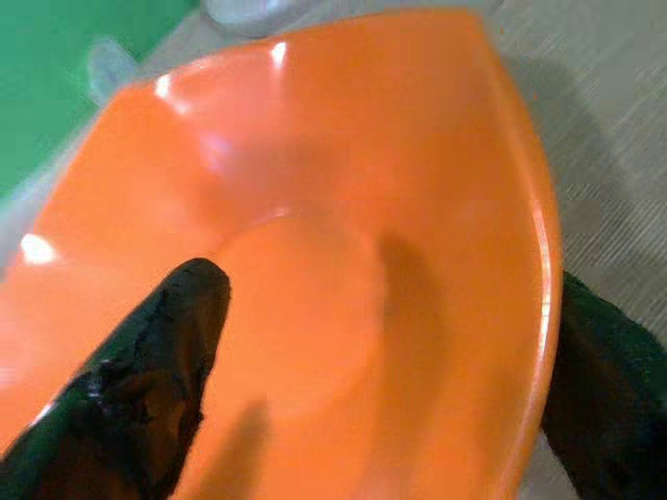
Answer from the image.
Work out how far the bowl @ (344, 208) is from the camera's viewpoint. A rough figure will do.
I'd estimate 16cm.

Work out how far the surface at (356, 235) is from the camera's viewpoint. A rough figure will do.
I'd estimate 16cm.

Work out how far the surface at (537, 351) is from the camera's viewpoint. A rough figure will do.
I'd estimate 7cm.

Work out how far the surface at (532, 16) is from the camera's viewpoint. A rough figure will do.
I'd estimate 19cm.

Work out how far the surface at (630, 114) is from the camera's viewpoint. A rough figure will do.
I'd estimate 15cm.

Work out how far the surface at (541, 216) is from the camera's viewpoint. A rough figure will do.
I'd estimate 8cm.

